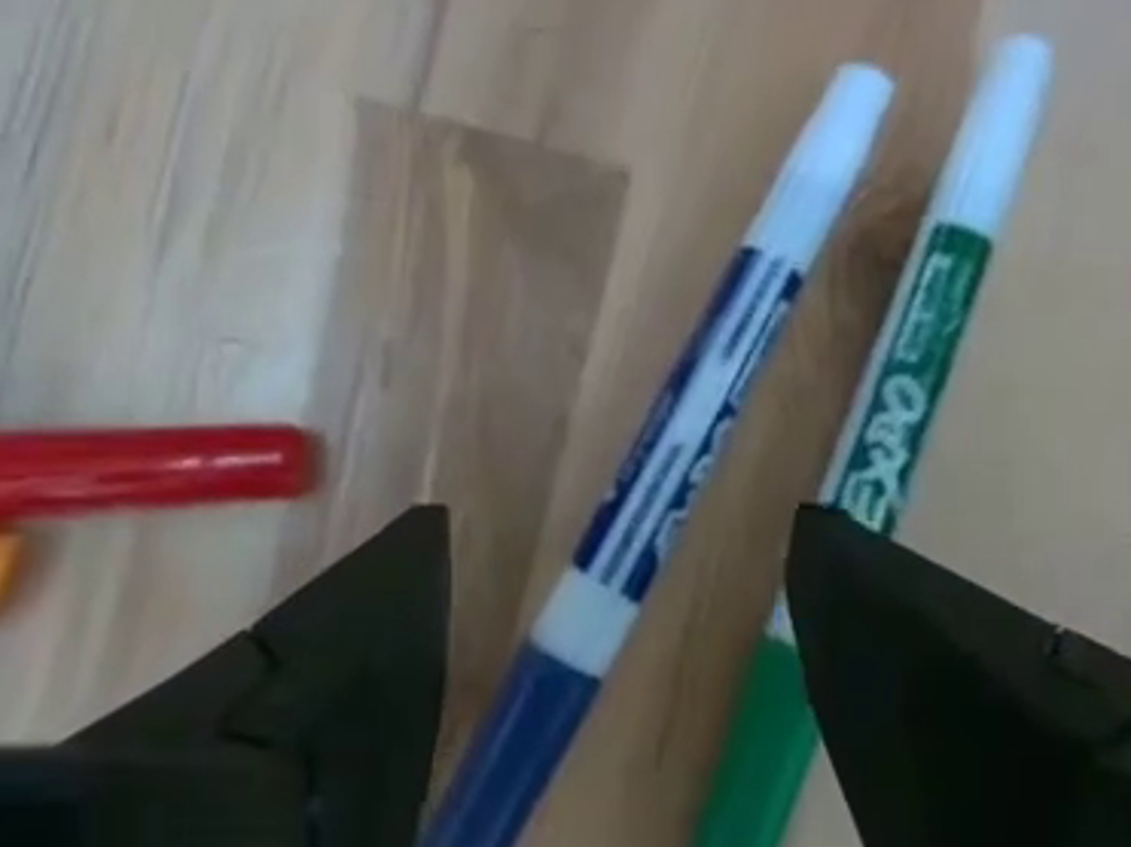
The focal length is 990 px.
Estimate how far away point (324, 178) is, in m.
0.14
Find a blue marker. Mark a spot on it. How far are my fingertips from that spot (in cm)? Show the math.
Where the fingertips would meet: at (628, 556), depth ≈ 11.0 cm
Blue marker: at (699, 449), depth ≈ 12.7 cm
Ahead = object depth - fingertip depth = 12.7 - 11.0 = 1.7 cm
Right of the fingertips ≈ 1.1 cm
Down from the fingertips ≈ -1.1 cm
Distance = sqrt(ahead^2 + right^2 + down^2) = sqrt(1.7^2 + 1.1^2 + (-1.1)^2) = 2.3 cm
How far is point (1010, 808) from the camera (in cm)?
6.7
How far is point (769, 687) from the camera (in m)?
0.12
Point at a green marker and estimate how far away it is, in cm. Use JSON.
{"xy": [916, 437], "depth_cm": 12.7}
